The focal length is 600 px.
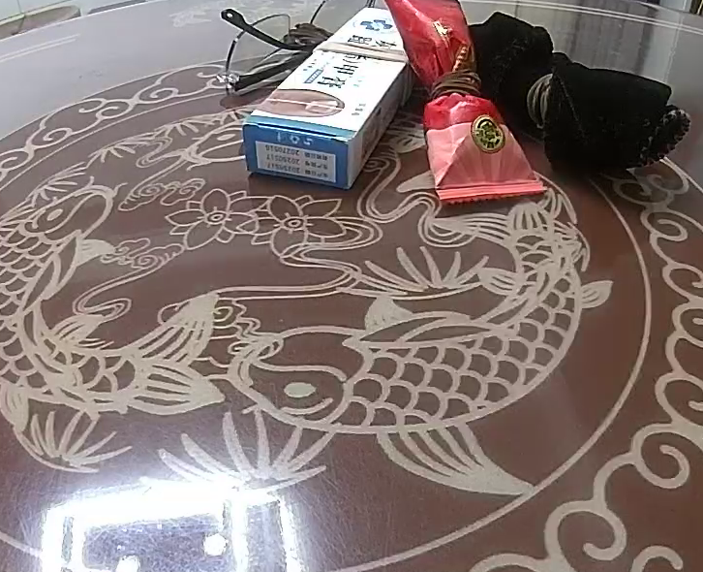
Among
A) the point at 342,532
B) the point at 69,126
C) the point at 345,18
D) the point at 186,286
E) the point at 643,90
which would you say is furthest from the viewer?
the point at 345,18

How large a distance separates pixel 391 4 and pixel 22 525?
9.05 inches

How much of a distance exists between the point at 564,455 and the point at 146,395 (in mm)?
104

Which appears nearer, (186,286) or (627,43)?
(186,286)

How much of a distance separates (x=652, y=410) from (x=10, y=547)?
0.163 meters

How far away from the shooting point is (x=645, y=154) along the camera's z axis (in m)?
0.201

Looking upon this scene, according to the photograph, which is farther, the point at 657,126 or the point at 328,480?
the point at 657,126

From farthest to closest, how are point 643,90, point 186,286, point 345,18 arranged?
point 345,18, point 643,90, point 186,286

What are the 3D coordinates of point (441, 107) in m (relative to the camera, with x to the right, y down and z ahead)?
(0.032, -0.066, 0.209)

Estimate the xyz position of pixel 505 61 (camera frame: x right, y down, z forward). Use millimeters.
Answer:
(61, -93, 224)

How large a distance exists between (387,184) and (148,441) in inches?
4.86

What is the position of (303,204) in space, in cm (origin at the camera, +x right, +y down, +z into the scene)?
(-1.6, -2.8, 20.3)

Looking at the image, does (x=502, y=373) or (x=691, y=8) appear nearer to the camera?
(x=502, y=373)

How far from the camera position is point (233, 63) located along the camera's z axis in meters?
0.312

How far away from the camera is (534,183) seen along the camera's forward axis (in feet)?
0.693

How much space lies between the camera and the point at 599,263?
0.183m

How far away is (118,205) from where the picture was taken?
20.9 centimetres

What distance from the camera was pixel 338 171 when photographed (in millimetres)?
203

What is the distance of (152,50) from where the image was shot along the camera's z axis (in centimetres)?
34.2

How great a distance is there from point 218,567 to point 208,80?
0.252m

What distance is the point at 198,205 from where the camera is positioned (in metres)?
0.205

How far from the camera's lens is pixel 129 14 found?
0.423 meters

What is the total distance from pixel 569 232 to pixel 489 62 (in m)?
0.081
